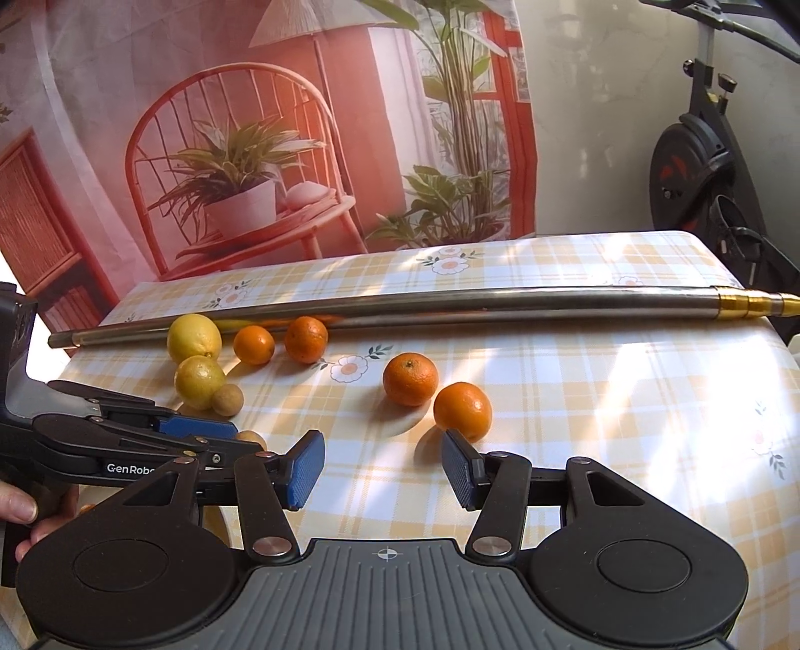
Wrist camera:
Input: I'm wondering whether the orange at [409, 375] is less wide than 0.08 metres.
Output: yes
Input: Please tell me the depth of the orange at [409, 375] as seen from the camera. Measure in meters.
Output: 0.244
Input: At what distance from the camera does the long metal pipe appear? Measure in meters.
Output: 0.277
